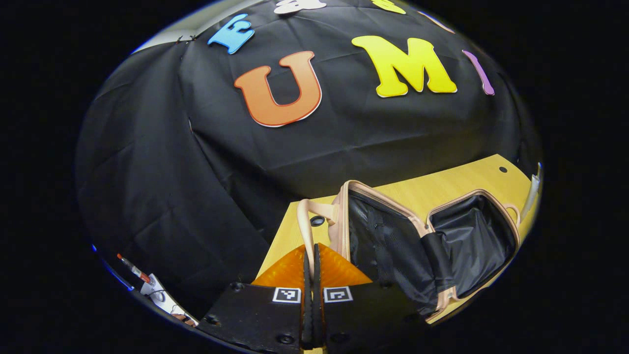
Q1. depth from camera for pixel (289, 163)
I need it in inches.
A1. 20.1

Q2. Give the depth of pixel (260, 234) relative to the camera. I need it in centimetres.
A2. 58.2

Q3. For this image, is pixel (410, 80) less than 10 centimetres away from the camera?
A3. no

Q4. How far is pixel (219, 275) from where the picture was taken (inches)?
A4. 17.6

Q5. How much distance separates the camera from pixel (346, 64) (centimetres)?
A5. 34.4

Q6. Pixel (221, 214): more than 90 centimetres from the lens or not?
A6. no

